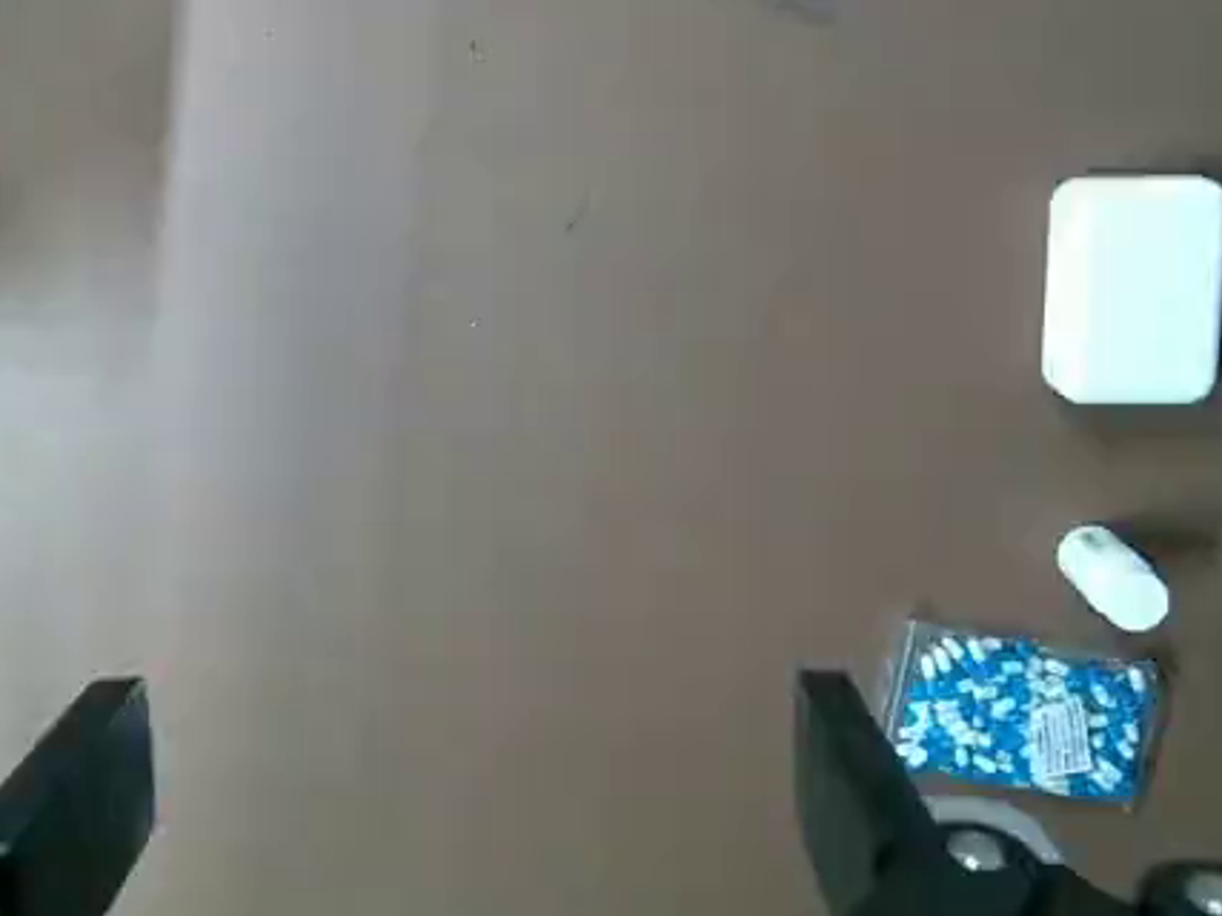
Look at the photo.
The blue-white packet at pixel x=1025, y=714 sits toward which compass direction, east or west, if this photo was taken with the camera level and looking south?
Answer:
West.
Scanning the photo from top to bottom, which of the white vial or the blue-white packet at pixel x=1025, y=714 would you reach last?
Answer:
The blue-white packet.
